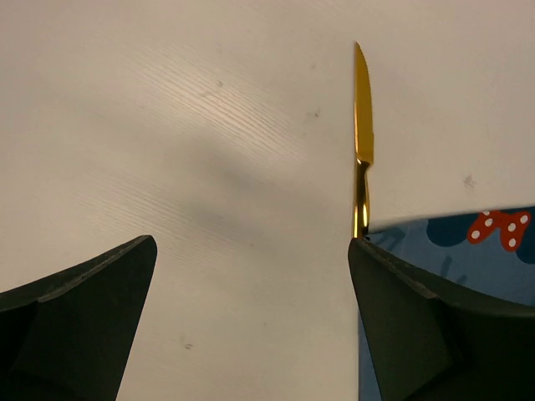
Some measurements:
What distance along the pointing axis separates the jaws from the knife at (362, 142)?
Options: 376 millimeters | 177 millimeters
177 millimeters
In this wrist-cam shot, is the knife at (362, 142) right of the fingers?
Options: Yes | No
Yes
